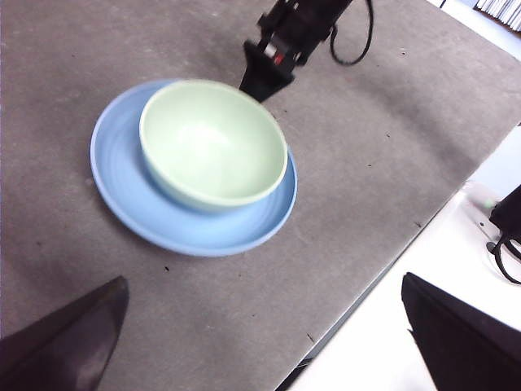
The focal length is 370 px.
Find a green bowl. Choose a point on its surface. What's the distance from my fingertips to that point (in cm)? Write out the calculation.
Where the fingertips would meet: at (269, 284), depth: about 12.3 cm
Green bowl: at (214, 147), depth: about 41.9 cm
Forward = object depth - fingertip depth = 41.9 - 12.3 = 29.6 cm
Right of the fingertips: about -6.0 cm
Down from the fingertips: about -8.5 cm
Total distance = sqrt(forward^2 + right^2 + down^2) = sqrt(29.6^2 + (-6.0)^2 + (-8.5)^2) = 31.4 cm
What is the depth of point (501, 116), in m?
0.692
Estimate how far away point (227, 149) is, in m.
0.423
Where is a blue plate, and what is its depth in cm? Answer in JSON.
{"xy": [177, 228], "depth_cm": 36.8}
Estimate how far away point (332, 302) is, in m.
0.392
